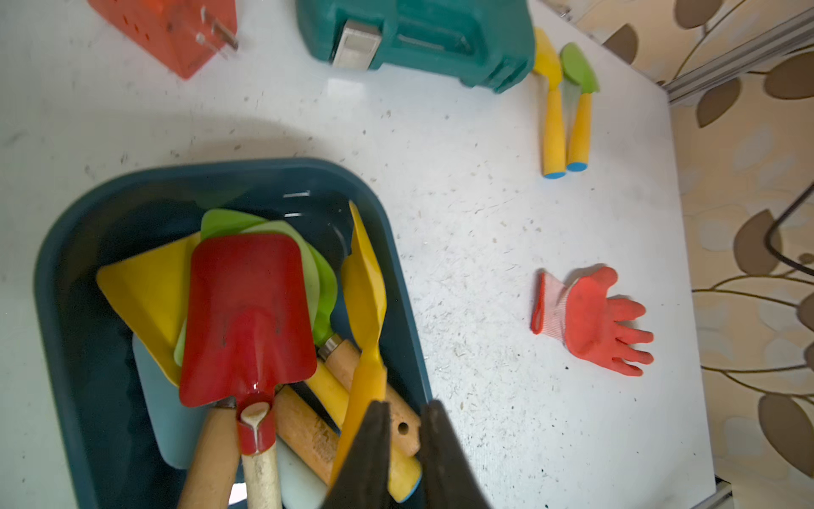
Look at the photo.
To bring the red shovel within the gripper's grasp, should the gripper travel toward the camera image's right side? No
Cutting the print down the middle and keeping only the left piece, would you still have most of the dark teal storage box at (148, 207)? Yes
